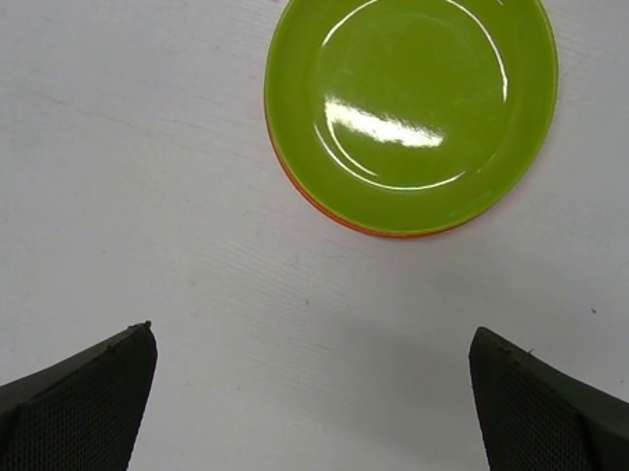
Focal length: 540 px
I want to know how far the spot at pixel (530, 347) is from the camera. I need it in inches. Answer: 12.3 in
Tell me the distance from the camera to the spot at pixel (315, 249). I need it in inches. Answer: 13.1 in
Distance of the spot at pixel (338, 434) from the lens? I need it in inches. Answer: 13.8 in
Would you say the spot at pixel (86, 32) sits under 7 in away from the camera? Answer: no
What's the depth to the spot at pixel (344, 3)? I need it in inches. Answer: 11.7 in
